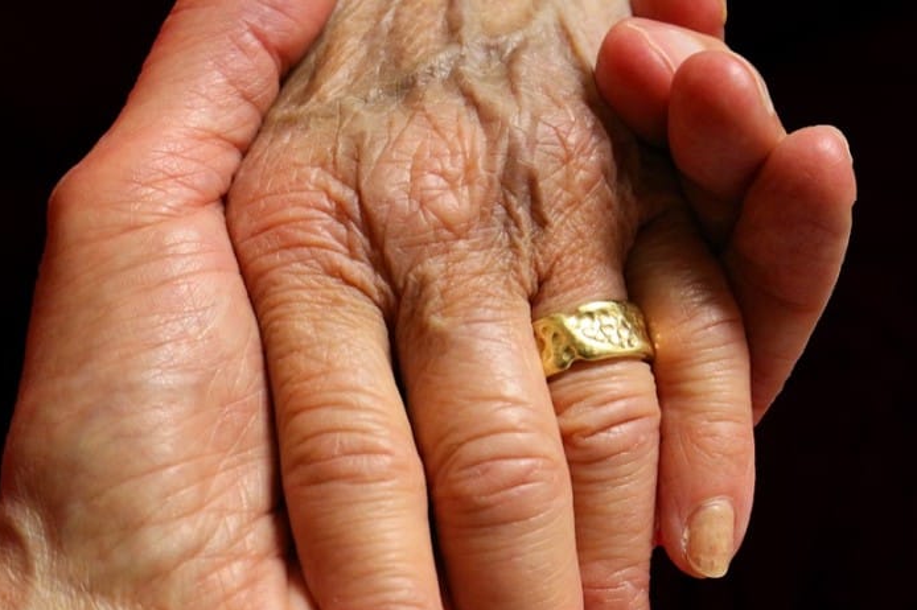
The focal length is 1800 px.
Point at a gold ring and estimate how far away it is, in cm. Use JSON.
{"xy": [592, 336], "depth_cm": 30.7}
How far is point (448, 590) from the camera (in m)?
0.302
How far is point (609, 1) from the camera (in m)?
0.332
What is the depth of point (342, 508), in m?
0.292
